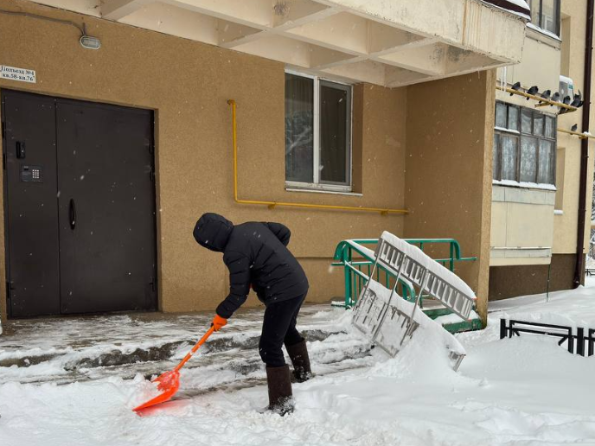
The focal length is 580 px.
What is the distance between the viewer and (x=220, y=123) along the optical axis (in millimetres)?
7379

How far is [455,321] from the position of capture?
762cm

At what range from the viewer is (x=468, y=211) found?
828 centimetres

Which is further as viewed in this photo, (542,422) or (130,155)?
(130,155)

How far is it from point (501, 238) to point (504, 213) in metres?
0.42

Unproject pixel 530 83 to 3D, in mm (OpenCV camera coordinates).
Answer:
(3946, -2355, 10031)

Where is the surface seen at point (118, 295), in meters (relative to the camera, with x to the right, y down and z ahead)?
(-2.05, 0.83, 6.68)

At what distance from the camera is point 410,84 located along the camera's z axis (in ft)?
29.1

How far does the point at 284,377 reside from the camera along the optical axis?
4398 millimetres

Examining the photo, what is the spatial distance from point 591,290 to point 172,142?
34.5ft

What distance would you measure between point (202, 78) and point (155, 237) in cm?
202

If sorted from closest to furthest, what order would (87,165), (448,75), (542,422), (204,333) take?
(542,422) < (204,333) < (87,165) < (448,75)

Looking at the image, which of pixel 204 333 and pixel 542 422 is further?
pixel 204 333

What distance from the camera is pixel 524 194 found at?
9753 millimetres

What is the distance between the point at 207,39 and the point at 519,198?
5.64 meters

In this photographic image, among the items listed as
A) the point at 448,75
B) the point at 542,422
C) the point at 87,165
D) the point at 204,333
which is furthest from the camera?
the point at 448,75

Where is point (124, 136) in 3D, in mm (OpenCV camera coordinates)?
(-1963, -973, 6727)

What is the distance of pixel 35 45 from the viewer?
5993mm

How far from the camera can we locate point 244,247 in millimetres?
4307

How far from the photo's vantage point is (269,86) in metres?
7.88

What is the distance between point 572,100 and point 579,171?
8.77 ft

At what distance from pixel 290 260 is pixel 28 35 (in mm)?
3693

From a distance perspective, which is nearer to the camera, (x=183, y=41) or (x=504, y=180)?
(x=183, y=41)
